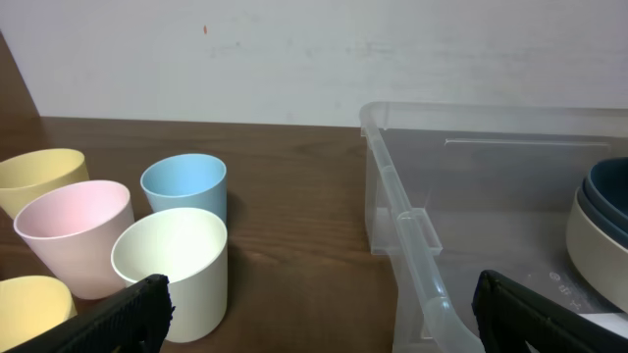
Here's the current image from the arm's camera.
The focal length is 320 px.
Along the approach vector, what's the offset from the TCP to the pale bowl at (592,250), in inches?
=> It's 5.8 inches.
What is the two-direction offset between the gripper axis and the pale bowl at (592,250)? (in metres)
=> Move the gripper 0.240 metres right and 0.105 metres down.
